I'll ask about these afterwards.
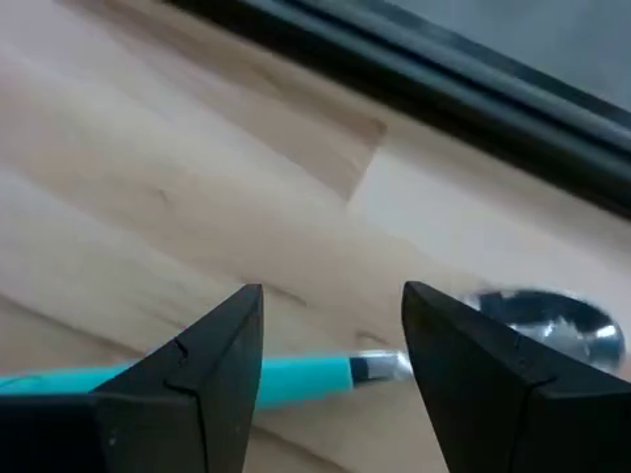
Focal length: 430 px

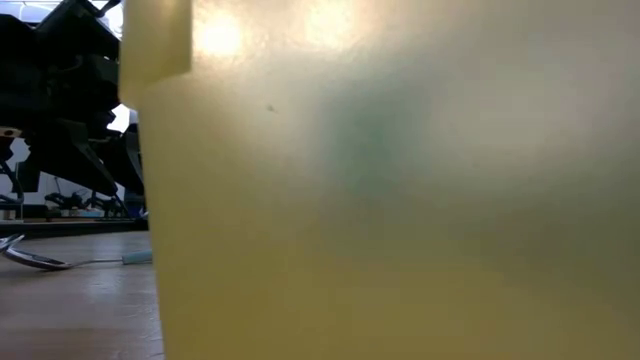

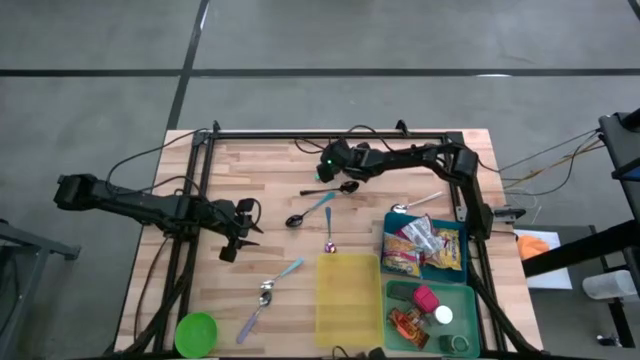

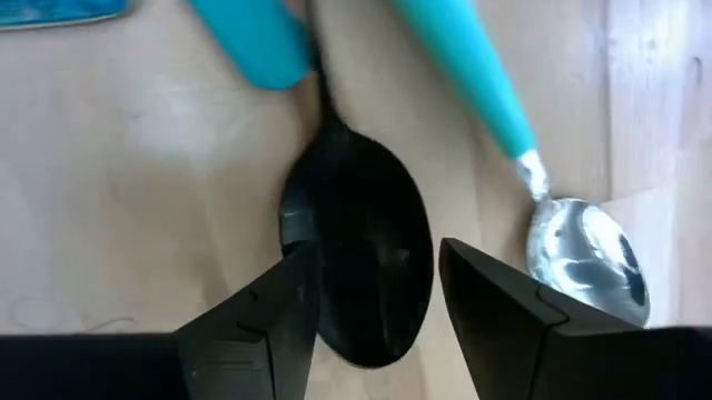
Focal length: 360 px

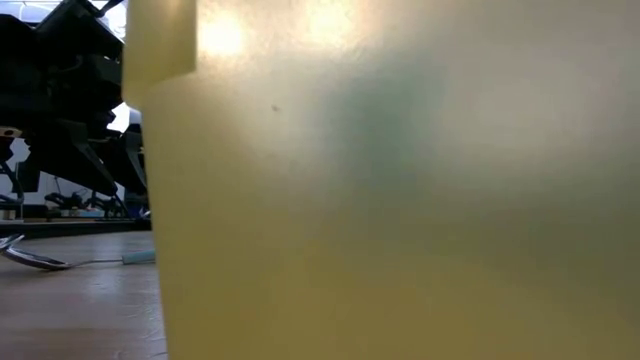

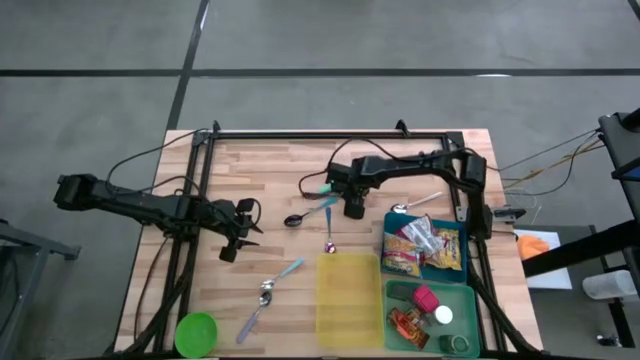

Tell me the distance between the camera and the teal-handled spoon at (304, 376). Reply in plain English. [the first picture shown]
About 4.8 in.
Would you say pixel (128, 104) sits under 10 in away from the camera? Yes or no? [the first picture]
Yes.
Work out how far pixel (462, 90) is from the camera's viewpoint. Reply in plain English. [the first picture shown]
6.4 in from the camera.
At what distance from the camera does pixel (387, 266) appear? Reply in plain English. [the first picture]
Roughly 5.9 in.
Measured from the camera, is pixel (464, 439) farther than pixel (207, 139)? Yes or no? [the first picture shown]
No.
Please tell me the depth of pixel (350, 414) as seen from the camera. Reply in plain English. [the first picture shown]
About 5.1 in.
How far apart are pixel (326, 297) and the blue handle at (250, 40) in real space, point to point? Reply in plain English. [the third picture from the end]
approx 3.0 in
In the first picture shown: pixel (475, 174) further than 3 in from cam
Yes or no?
Yes.
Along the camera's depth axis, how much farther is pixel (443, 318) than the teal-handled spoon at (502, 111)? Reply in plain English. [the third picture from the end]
0.9 in.
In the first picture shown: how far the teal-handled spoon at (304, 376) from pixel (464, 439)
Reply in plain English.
They're about 1.9 in apart.
